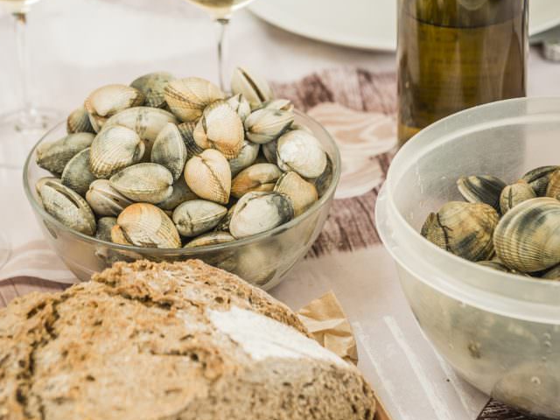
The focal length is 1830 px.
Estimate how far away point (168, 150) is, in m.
0.99
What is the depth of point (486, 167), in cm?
100.0
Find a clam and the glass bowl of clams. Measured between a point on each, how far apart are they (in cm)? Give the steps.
Clam: pixel (464, 228), depth: about 92.7 cm
Glass bowl of clams: pixel (185, 177), depth: about 98.5 cm
Offset in the image plane: about 14.5 cm
Depth offset = 98.5 - 92.7 = 5.8 cm
Total distance = sqrt(offset in the image plane^2 + depth offset^2) = sqrt(14.5^2 + 5.8^2) = 15.6 cm
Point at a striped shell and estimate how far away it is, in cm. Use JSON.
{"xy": [148, 227], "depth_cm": 96.0}
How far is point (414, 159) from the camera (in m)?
0.97
